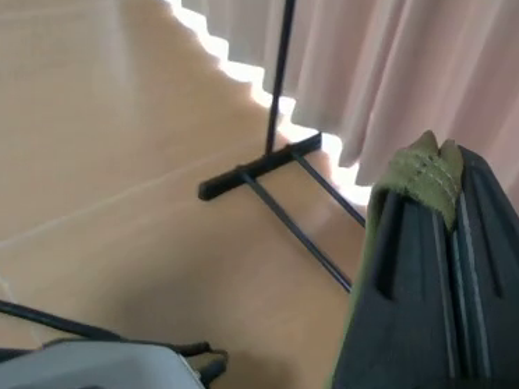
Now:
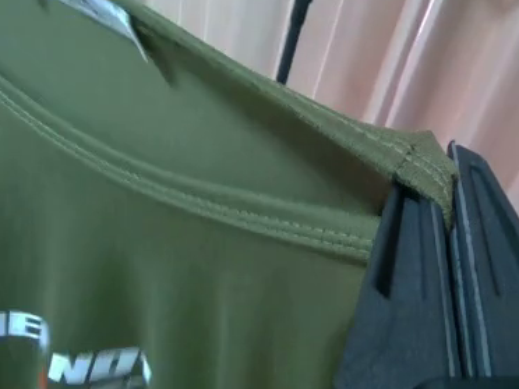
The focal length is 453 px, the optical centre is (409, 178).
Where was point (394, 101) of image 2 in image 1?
out of view
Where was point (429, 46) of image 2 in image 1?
out of view
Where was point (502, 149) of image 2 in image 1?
out of view
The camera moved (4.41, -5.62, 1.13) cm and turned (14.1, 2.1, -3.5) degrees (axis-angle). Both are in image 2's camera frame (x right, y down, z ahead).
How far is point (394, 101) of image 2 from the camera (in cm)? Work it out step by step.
In image 1: out of view, so can't triangulate
Depth by eye ≈ 90.4 cm
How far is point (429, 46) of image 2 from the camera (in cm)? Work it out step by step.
In image 1: out of view, so can't triangulate
Depth by eye ≈ 79.3 cm
